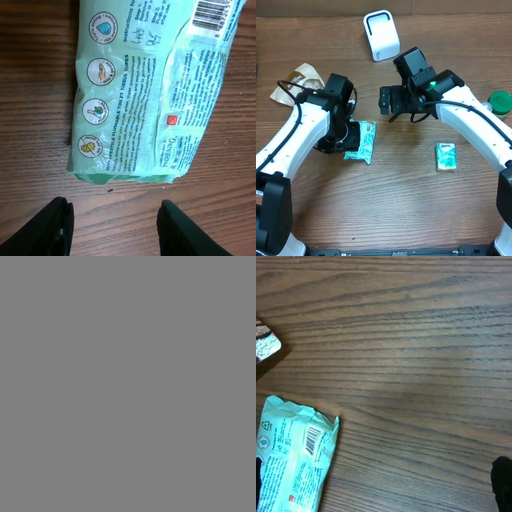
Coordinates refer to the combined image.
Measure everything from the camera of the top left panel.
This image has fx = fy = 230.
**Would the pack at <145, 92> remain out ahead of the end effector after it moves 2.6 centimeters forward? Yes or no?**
Yes.

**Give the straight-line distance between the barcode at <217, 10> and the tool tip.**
About 9.8 centimeters.

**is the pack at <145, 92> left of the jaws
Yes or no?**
No.

